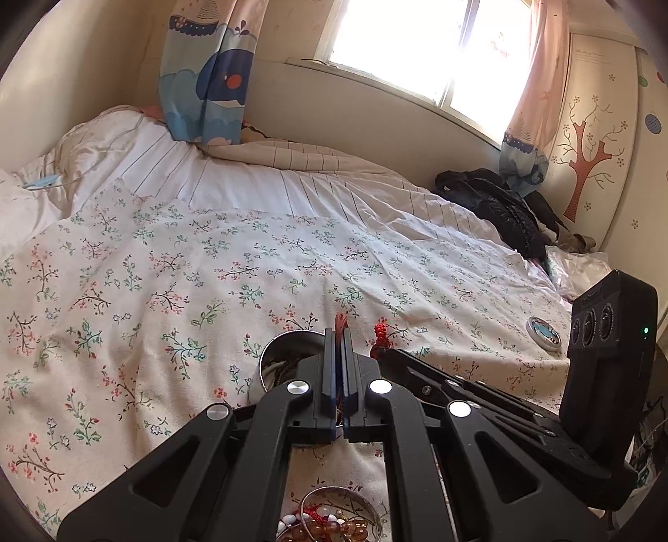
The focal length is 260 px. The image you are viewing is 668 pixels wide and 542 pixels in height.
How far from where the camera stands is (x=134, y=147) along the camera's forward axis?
43.8cm

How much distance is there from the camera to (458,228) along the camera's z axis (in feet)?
2.594

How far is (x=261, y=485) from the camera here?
4.0cm

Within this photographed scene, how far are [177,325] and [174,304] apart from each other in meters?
0.030

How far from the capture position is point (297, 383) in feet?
0.269

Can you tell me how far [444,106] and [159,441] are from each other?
154.1cm

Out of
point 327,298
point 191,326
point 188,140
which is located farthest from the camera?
point 188,140

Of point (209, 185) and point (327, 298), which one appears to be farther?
point (209, 185)

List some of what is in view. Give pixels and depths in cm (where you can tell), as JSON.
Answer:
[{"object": "floral sheet", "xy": [175, 271], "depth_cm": 29.5}, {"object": "black jacket", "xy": [497, 204], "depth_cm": 84.9}, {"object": "silver bangle", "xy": [334, 519]}, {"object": "thin red cord", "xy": [341, 322]}, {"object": "round metal bowl", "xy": [281, 362], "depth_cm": 22.8}, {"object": "small round tin", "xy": [543, 330], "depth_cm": 39.1}]

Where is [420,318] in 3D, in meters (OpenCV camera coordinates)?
(0.121, 0.064, 0.335)

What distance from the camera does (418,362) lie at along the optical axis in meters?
0.137

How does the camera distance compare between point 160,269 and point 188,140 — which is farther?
point 188,140

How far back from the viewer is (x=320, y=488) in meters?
0.144

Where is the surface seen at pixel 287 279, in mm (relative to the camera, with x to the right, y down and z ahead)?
(-60, 11, 347)

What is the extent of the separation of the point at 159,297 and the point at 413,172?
1.173 meters

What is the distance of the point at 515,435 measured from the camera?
61 millimetres

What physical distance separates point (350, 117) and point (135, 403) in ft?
3.680

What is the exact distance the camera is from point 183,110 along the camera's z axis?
601mm
